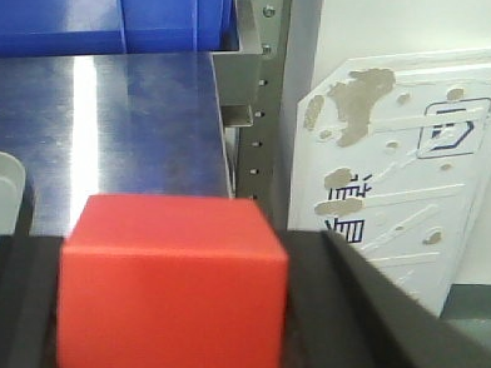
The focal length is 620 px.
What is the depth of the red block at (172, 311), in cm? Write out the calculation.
Actual size ≈ 3.2 cm
Edge pixels: (58, 311), (286, 311)
Size in the image = 286 − 58 = 228 px
Depth = focal length × actual size / size in the image = 620 × 3.2 / 228 = 8.7 cm
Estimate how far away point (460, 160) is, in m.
0.948
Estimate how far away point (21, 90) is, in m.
0.525
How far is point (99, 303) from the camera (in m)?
0.087
